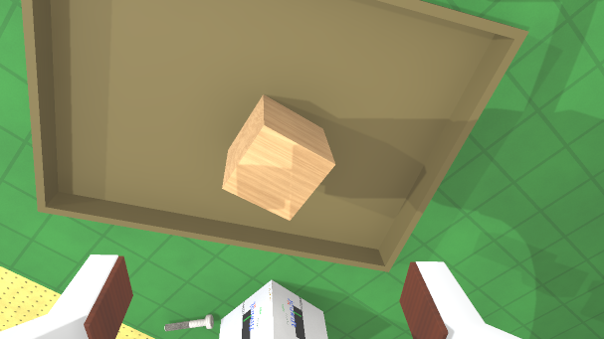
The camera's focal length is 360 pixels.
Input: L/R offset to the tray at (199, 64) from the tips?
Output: left by 40 mm
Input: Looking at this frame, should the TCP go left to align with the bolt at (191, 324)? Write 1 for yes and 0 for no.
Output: 1
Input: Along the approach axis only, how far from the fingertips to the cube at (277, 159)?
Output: 74 mm
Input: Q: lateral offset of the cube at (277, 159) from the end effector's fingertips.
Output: right by 4 mm
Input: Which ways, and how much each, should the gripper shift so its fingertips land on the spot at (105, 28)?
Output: left by 88 mm, then up by 64 mm, then forward by 114 mm
